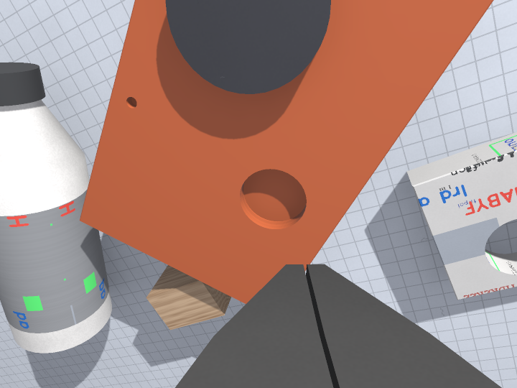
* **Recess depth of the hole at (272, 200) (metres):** 0.006 metres
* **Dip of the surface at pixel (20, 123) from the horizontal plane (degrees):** 56°
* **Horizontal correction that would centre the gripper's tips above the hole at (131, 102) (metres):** 0.075 metres
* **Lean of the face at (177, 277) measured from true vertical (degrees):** 0°
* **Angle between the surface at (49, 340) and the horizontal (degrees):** 23°
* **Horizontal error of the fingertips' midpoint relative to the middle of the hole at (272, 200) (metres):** 0.020 metres
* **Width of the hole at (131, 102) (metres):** 0.004 metres
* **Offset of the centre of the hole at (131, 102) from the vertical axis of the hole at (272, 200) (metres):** 0.064 metres
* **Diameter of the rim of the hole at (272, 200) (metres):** 0.026 metres
